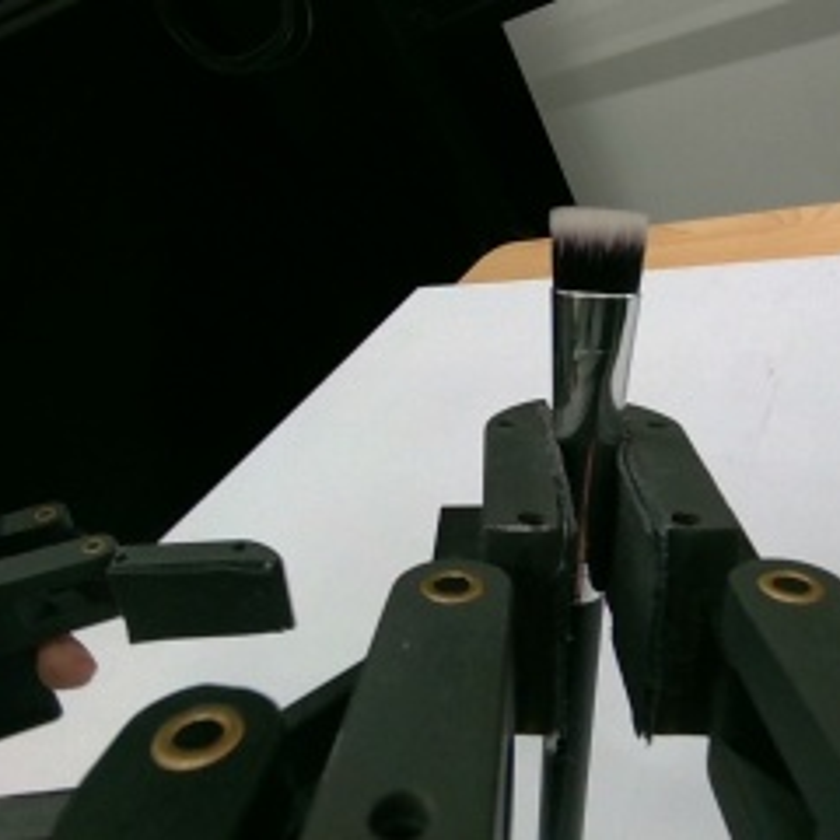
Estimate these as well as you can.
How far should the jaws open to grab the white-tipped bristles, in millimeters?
11 mm
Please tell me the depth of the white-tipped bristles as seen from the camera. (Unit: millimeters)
92 mm
